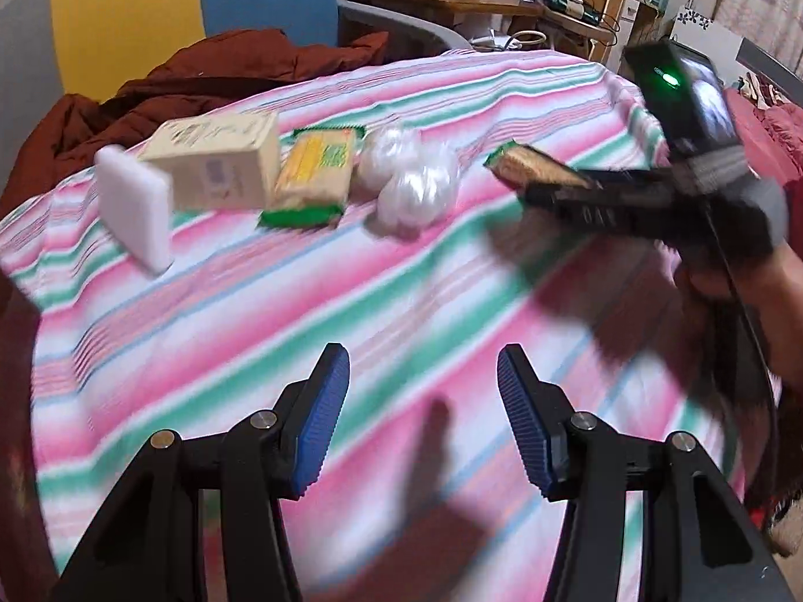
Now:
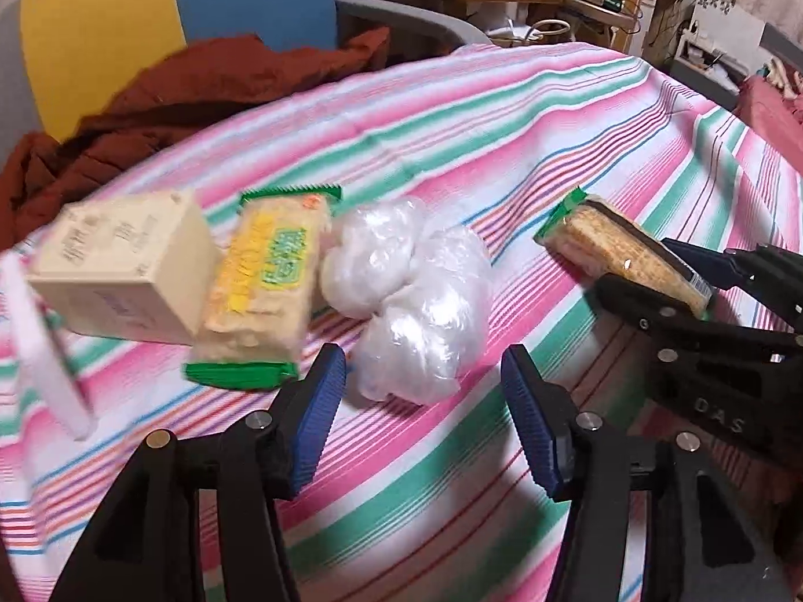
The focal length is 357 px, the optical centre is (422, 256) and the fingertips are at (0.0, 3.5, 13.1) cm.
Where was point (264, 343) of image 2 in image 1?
[321, 196]
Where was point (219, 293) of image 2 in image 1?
[288, 174]
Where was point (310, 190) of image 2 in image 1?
[344, 128]
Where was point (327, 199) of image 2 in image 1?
[356, 134]
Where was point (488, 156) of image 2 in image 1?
[462, 120]
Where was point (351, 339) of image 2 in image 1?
[373, 202]
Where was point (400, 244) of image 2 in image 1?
[407, 146]
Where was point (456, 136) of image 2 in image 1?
[441, 108]
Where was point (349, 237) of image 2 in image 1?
[377, 141]
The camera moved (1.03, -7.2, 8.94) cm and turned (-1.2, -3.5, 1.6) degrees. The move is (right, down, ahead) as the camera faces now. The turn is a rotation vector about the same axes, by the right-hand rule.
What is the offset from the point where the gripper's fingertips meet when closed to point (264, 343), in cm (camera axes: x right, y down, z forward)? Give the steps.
In image 1: (321, 196)
Lens distortion: too large to triangulate
Depth ≈ 12.1 cm
Right of the camera ≈ -5.9 cm
Down from the camera ≈ 3.3 cm
From the fingertips = (right, down, depth) − fingertips = (-5.9, 3.3, 12.1) − (0.0, 3.5, 13.1) = (-5.9, -0.2, -1.0) cm
Between the fingers? no
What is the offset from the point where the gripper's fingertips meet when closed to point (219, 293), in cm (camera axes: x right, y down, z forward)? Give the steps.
In image 1: (288, 174)
Lens distortion: too large to triangulate
Depth ≈ 13.3 cm
Right of the camera ≈ -8.6 cm
Down from the camera ≈ 1.6 cm
From the fingertips = (right, down, depth) − fingertips = (-8.6, 1.6, 13.3) − (0.0, 3.5, 13.1) = (-8.6, -1.9, 0.2) cm
Between the fingers? no
